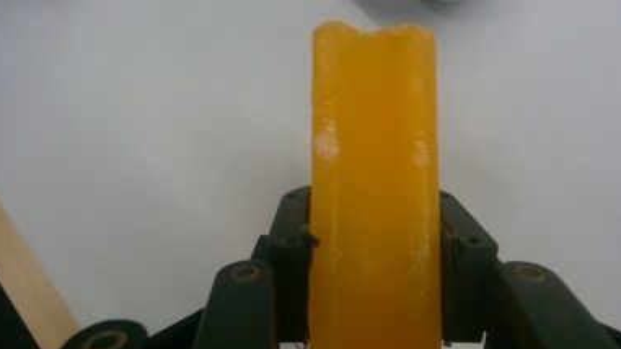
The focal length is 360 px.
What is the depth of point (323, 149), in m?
0.08
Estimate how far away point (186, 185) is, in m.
0.20
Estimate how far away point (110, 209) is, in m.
0.20
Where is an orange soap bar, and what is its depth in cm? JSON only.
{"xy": [375, 281], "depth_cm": 8.0}
